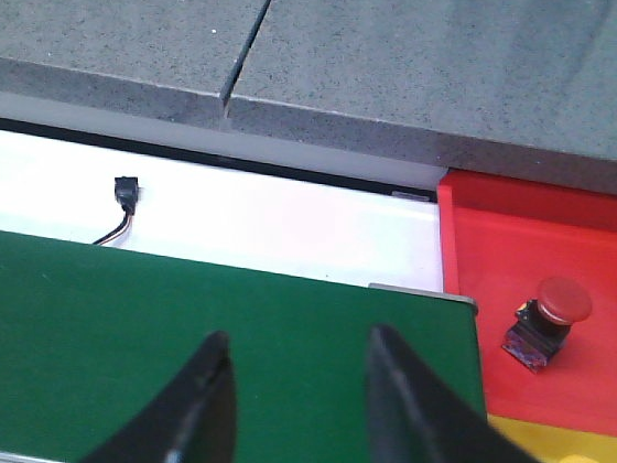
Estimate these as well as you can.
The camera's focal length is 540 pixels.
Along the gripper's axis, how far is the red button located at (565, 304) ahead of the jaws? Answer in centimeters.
24cm
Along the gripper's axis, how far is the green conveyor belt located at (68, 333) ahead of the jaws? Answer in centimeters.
20cm
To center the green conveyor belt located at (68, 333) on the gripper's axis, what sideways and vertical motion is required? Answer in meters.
0.15m left; 0.12m down
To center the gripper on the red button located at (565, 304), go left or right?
Right
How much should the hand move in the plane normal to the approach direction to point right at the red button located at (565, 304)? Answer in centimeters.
18cm right; 12cm down
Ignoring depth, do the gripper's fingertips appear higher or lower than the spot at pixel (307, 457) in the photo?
Higher
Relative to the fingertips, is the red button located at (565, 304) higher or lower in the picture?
Higher
